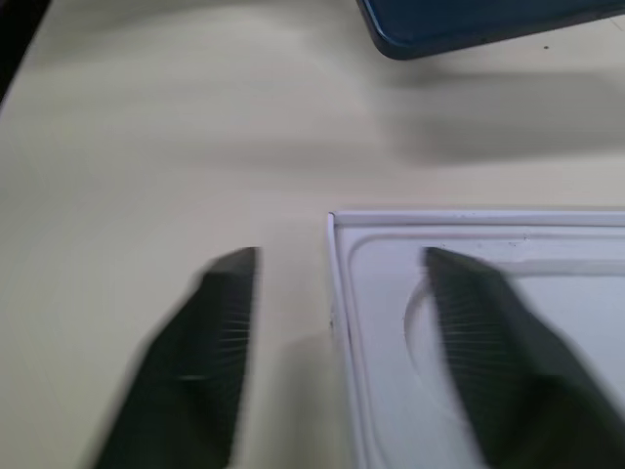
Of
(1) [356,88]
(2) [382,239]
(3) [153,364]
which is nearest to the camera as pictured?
(3) [153,364]

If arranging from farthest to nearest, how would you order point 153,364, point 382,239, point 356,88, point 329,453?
point 356,88 → point 382,239 → point 329,453 → point 153,364

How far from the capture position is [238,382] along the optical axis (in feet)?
0.253

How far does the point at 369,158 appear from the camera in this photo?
16.6 centimetres

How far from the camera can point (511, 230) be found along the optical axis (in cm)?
14.0

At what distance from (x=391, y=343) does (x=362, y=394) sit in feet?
0.060

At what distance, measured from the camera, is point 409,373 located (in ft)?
0.362

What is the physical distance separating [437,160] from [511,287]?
4.12 inches

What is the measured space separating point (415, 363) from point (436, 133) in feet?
0.365

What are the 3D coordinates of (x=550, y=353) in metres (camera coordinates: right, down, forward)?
(0.041, 0.020, 0.064)

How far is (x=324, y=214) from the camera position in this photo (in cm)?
14.0

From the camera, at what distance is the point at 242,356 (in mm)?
80

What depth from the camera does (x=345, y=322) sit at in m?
0.108

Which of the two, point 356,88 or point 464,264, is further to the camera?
point 356,88

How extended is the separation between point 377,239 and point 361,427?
0.200 ft

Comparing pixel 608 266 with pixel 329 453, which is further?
pixel 608 266

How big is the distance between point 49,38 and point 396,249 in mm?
213

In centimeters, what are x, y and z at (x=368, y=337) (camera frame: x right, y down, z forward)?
(1.8, 3.0, 11.2)

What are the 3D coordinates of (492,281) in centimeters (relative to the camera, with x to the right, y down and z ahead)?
(3.6, 0.9, 7.4)

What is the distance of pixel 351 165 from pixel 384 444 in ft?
0.344

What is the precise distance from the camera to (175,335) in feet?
0.225

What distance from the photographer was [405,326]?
0.117 m

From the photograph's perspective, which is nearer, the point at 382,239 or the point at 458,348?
the point at 458,348
